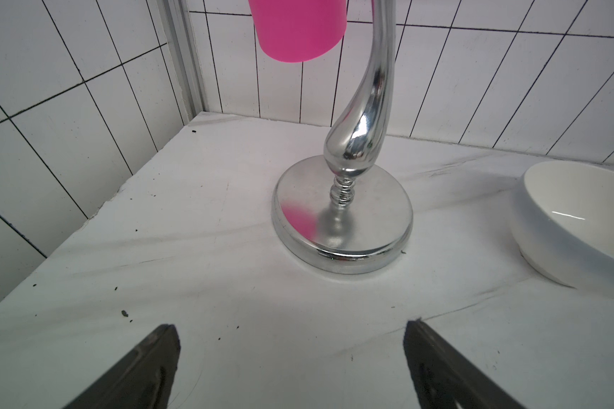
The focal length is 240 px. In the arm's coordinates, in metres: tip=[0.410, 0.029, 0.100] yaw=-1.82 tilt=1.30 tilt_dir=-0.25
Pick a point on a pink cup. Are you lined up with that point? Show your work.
Pink cup: at (296, 19)
Spot straight below the gripper: (281, 390)
Gap right in the image ≈ 0.006 m
Gap up in the image ≈ 0.178 m
Image right, in the arm's axes = (cos(yaw), sin(yaw)) = (cos(-1.82), sin(-1.82)) = (-0.247, -0.969)
Image up, in the arm's axes = (-sin(yaw), cos(yaw)) = (0.969, -0.247)
Move = gap right · image right + gap up · image up = 0.006 · (-0.247, -0.969) + 0.178 · (0.969, -0.247) = (0.171, -0.050) m
Goal = tip + move = (0.410, 0.029) + (0.171, -0.050) = (0.581, -0.021) m
Distance to move = √(0.171² + (-0.050)²) = 0.178 m
Lined up (within 0.02 m)? 0.178 ≥ 0.02, so no
